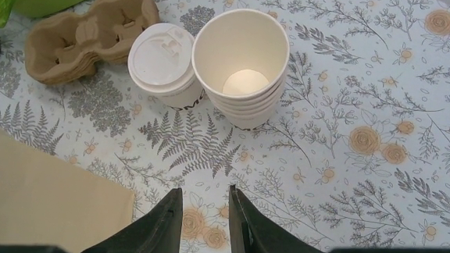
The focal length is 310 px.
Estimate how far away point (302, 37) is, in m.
0.458
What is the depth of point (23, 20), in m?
0.557
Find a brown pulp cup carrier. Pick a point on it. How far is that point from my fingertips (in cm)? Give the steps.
Where the fingertips would meet: at (205, 195), depth ~ 14.9 cm
Brown pulp cup carrier: at (64, 46), depth ~ 50.1 cm
Ahead = object depth - fingertip depth = 50.1 - 14.9 = 35.2 cm
Right of the fingertips ~ -23.5 cm
Down from the fingertips ~ -19.9 cm
Distance = sqrt(ahead**2 + right**2 + down**2) = sqrt(35.2**2 + (-23.5)**2 + (-19.9)**2) = 46.8 cm
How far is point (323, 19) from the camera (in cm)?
45.7
